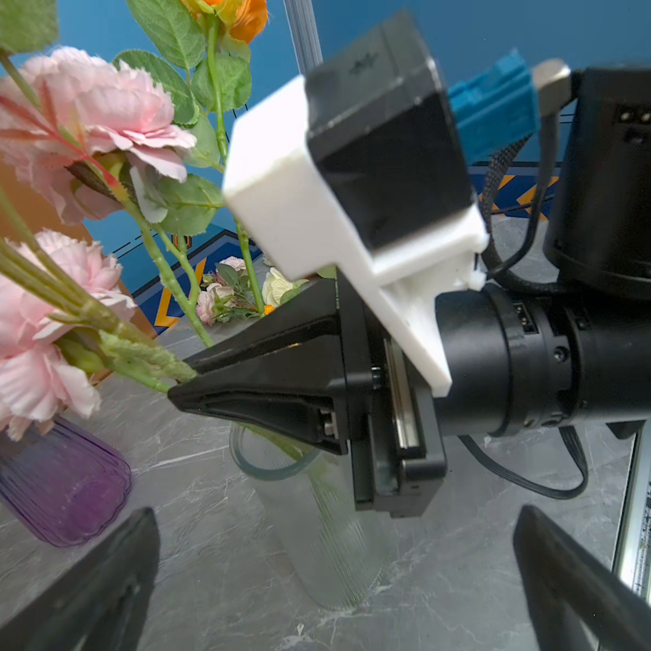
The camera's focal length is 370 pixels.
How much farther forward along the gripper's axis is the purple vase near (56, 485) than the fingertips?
8.4 in
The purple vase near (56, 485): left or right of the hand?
left
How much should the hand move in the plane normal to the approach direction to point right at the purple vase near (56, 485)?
left 11.5 in / down 9.1 in
